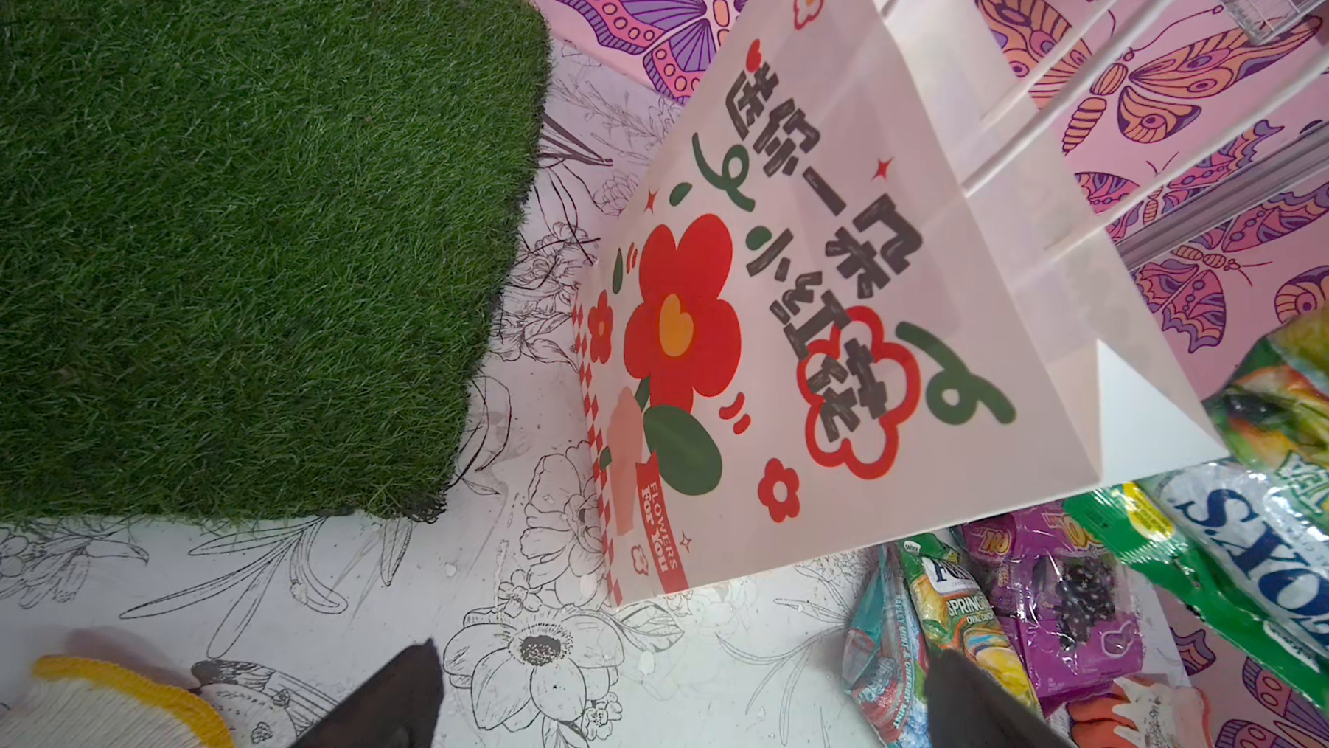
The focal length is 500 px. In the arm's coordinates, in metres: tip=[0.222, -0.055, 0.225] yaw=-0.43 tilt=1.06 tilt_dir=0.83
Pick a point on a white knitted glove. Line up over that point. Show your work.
White knitted glove: at (100, 735)
Going straight down, the gripper lands at: (490, 686)
Offset right in the picture ≈ -0.142 m
Offset up in the picture ≈ -0.017 m
Picture right, in the arm's axes = (cos(yaw), sin(yaw)) = (cos(-0.43), sin(-0.43)) = (0.909, -0.417)
Picture up, in the arm's axes = (-sin(yaw), cos(yaw)) = (0.417, 0.909)
Move = offset right × picture right + offset up × picture up = -0.142 × (0.909, -0.417) + (-0.017) × (0.417, 0.909) = (-0.136, 0.044) m
New position = tip + move = (0.222, -0.055) + (-0.136, 0.044) = (0.086, -0.011) m
Length of the move = √((-0.136)² + 0.044²) = 0.143 m
Lined up before the move (within 0.02 m)? 0.143 ≥ 0.02, so no
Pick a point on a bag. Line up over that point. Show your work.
Bag: at (804, 307)
Going straight down, the gripper lands at: (490, 686)
Offset right in the picture ≈ 0.054 m
Offset up in the picture ≈ 0.108 m
Picture right, in the arm's axes = (cos(yaw), sin(yaw)) = (cos(-0.43), sin(-0.43)) = (0.909, -0.417)
Picture up, in the arm's axes = (-sin(yaw), cos(yaw)) = (0.417, 0.909)
Move = offset right × picture right + offset up × picture up = 0.054 × (0.909, -0.417) + 0.108 × (0.417, 0.909) = (0.094, 0.076) m
New position = tip + move = (0.222, -0.055) + (0.094, 0.076) = (0.316, 0.021) m
Length of the move = √(0.094² + 0.076²) = 0.121 m
Lined up before the move (within 0.02 m)? 0.121 ≥ 0.02, so no
